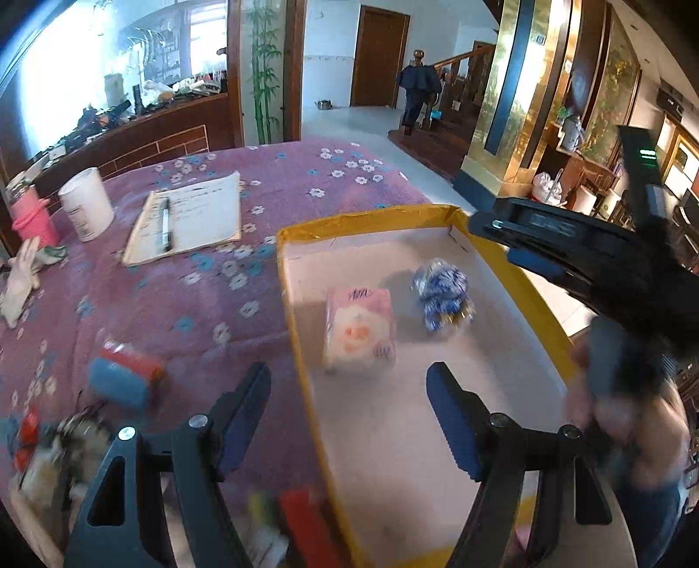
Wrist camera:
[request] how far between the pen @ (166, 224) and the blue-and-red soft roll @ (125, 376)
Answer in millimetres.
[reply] Looks like 238 mm.
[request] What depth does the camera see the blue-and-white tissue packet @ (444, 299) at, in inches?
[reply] Roughly 9.2 in.
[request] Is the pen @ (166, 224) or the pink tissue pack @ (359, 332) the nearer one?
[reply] Pretty sure it's the pink tissue pack.
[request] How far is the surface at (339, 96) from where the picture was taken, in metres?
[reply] Roughly 3.590 m.
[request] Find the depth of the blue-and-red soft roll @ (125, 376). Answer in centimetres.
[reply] Roughly 16.4 cm from the viewpoint.
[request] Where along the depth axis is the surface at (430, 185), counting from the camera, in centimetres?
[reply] The camera is 206.4 cm from the surface at (430, 185).
